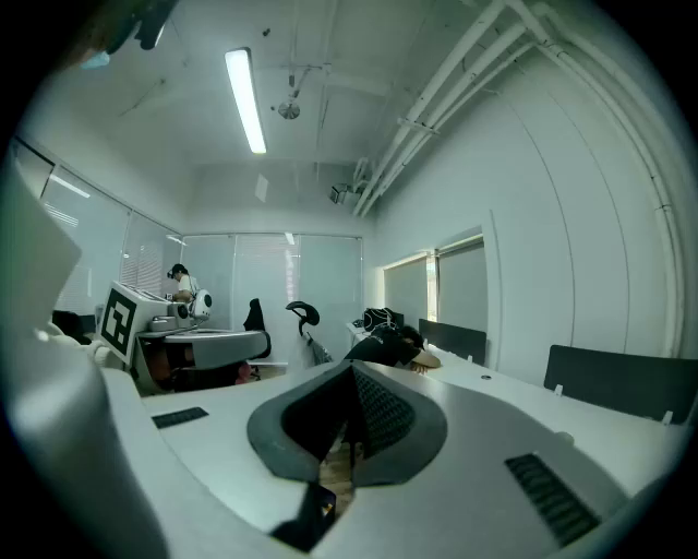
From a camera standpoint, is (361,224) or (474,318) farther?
(361,224)

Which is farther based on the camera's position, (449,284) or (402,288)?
(402,288)

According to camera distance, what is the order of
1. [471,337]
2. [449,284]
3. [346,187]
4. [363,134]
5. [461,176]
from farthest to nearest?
[346,187] > [363,134] > [449,284] > [461,176] > [471,337]

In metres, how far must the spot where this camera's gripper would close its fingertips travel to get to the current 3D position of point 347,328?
2.77

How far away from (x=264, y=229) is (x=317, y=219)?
99.6cm

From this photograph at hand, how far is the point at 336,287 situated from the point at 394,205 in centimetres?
168.3

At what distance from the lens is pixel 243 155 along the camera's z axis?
226.7cm

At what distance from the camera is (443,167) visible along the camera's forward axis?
1329mm

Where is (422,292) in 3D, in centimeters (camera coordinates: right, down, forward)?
(87.9, 11.8, 196.7)

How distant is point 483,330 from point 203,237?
4.26 metres

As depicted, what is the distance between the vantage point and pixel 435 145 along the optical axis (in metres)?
1.37

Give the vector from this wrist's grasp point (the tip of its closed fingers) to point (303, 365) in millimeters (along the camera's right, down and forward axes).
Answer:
(-277, 431, 784)

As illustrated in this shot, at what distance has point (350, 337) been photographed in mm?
2938

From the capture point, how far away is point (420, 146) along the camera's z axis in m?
1.37

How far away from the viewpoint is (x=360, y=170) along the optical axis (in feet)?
7.42

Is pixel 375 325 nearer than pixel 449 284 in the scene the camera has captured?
No

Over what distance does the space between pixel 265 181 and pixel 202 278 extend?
2182 mm

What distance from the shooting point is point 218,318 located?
2.42 metres

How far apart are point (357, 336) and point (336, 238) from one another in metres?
1.81

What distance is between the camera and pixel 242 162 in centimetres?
248.9

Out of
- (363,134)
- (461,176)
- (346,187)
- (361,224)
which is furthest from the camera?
(361,224)

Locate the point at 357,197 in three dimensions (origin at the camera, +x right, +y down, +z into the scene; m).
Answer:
(0.091, -1.550, 2.794)

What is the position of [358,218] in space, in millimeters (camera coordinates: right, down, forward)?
(120, -1250, 3114)

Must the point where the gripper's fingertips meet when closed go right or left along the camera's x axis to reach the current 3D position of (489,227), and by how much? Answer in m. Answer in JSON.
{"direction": "right", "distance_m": 0.975}

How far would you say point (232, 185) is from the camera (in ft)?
8.37

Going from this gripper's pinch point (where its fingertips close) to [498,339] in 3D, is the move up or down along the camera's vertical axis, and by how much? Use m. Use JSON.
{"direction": "down", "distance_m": 0.325}

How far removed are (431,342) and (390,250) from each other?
1.53 meters
